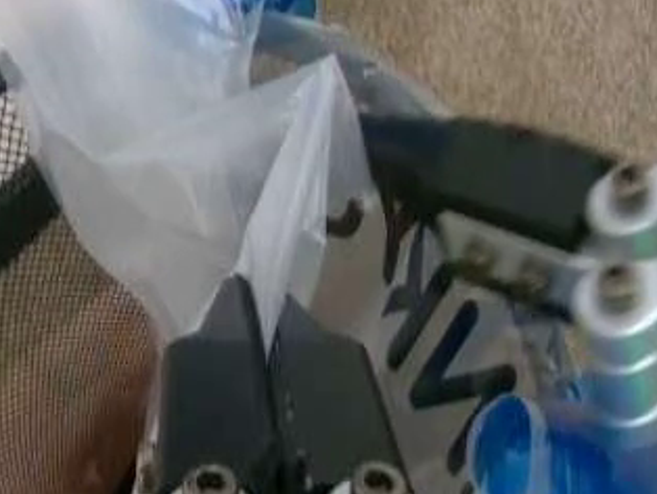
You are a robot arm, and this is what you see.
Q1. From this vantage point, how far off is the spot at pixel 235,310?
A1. 129mm

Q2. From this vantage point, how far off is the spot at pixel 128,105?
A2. 162mm

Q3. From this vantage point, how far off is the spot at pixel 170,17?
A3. 165mm

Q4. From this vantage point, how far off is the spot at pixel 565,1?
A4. 521mm

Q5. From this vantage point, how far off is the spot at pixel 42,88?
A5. 159mm

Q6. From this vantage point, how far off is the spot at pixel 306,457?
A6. 100mm

